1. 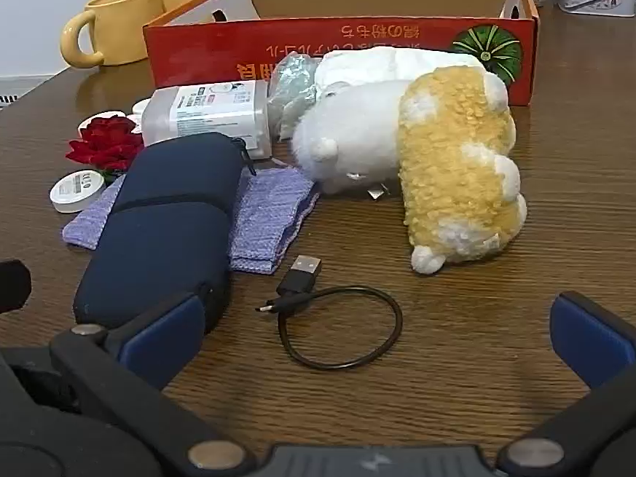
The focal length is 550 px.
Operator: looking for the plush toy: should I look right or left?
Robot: Right
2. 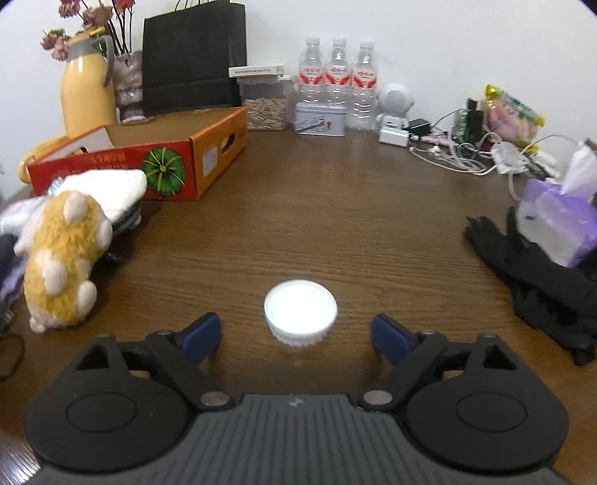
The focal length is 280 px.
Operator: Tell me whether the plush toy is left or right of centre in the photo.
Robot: Left
